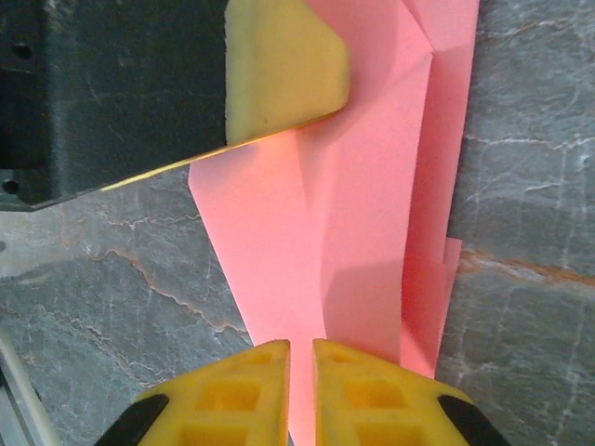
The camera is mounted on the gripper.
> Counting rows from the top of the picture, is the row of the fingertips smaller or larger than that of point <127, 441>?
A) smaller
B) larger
A
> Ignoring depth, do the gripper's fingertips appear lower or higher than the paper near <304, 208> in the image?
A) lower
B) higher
A
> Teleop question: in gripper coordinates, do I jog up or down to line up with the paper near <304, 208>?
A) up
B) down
A
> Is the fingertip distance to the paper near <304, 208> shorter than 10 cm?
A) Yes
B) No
A
